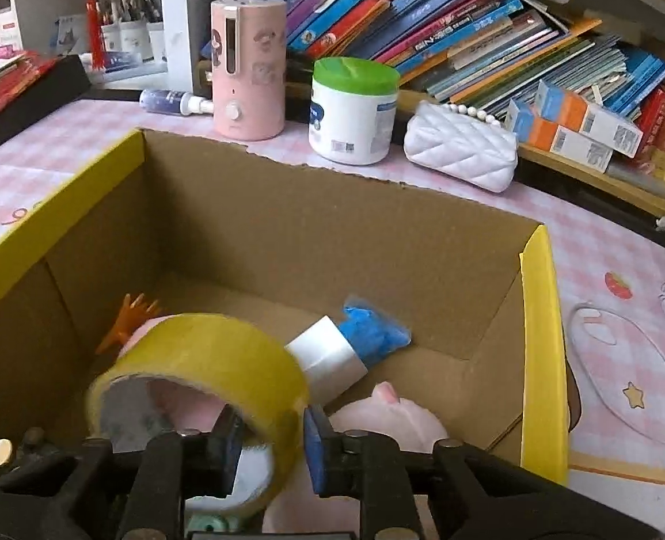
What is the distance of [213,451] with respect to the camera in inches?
3.48

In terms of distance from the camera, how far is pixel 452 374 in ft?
0.890

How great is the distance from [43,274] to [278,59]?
35.4 centimetres

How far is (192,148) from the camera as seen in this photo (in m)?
0.231

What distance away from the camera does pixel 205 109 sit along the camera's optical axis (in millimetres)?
510

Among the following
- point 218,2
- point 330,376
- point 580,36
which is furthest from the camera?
point 580,36

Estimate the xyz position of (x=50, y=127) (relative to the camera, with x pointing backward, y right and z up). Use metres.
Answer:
(-0.496, -0.390, 0.217)

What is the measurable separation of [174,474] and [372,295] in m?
0.206

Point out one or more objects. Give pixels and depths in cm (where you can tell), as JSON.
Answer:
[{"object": "white quilted pouch", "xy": [461, 146], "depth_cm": 42.8}, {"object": "pink plush toy", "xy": [377, 419]}, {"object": "yellow tape roll", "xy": [205, 359], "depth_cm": 12.4}, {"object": "white tube", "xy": [329, 356], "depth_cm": 20.1}, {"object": "green-lidded white jar", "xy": [354, 109], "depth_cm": 41.0}, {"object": "open cardboard box", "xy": [539, 299], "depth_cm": 17.5}]

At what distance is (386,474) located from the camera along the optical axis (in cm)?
7.5

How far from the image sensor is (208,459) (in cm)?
8.6

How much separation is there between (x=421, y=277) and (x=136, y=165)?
18.2 centimetres

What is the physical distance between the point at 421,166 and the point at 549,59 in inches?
9.91

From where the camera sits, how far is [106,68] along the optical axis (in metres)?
0.634

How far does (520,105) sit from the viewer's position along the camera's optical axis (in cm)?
49.2

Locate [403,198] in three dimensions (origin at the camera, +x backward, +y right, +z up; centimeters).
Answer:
(-22.0, 3.7, 3.7)

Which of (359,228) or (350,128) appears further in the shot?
(350,128)
